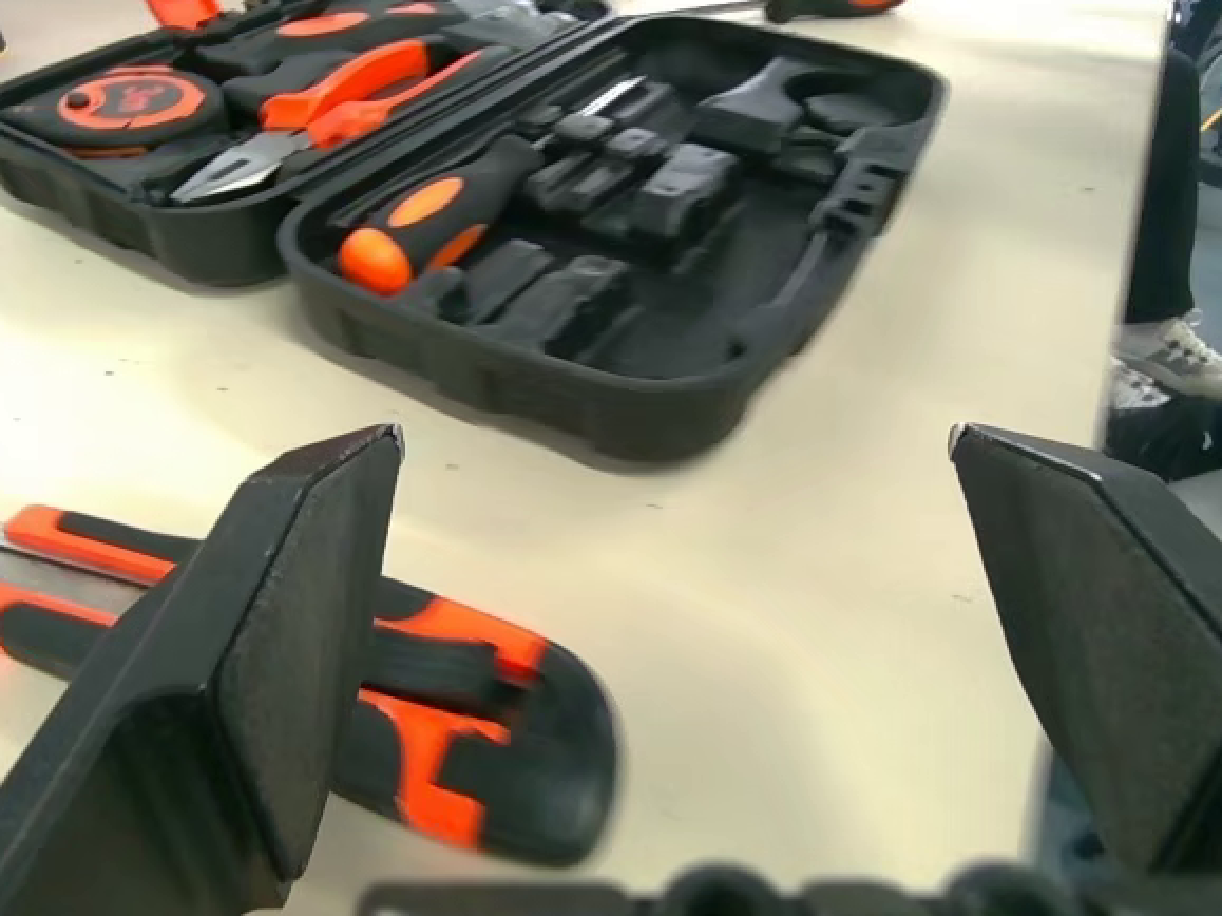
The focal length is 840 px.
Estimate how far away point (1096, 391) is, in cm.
23.0
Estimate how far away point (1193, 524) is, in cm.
7.0
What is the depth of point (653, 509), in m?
0.19
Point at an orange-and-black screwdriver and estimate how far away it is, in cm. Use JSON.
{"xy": [431, 224], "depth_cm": 23.4}
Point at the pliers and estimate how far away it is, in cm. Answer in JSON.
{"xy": [482, 737], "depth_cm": 13.6}
